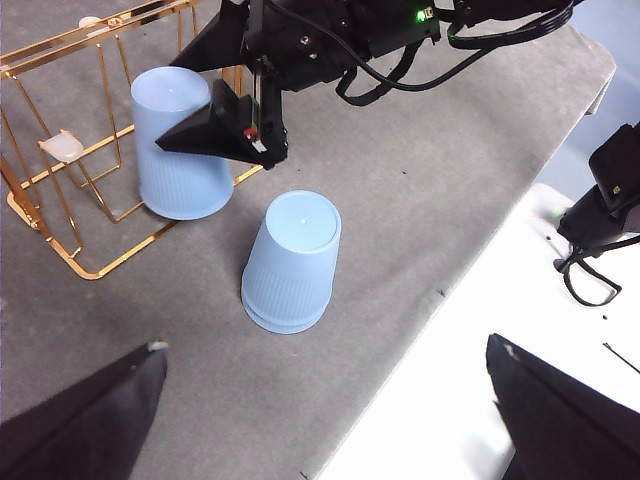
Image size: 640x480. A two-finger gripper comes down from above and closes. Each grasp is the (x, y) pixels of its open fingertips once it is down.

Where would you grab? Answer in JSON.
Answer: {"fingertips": [[244, 238], [347, 265]]}

